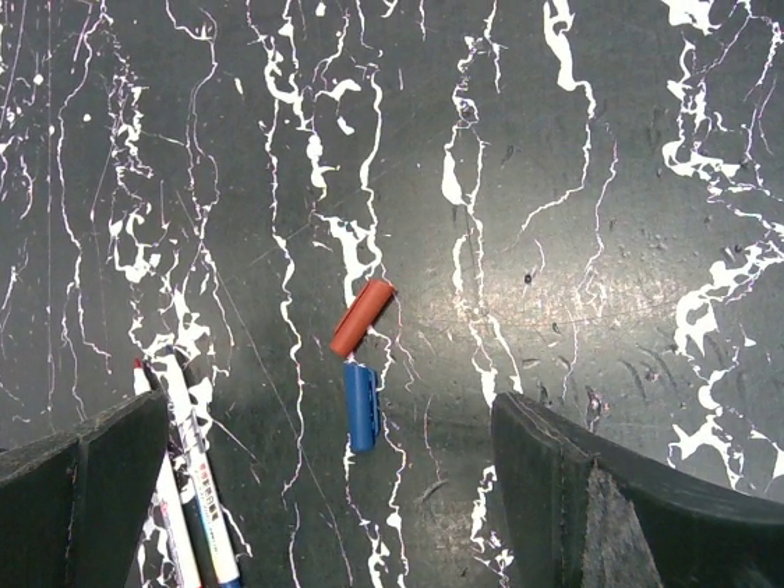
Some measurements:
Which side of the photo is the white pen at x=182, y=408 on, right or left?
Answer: Left
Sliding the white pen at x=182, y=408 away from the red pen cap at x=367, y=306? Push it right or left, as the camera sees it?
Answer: Left
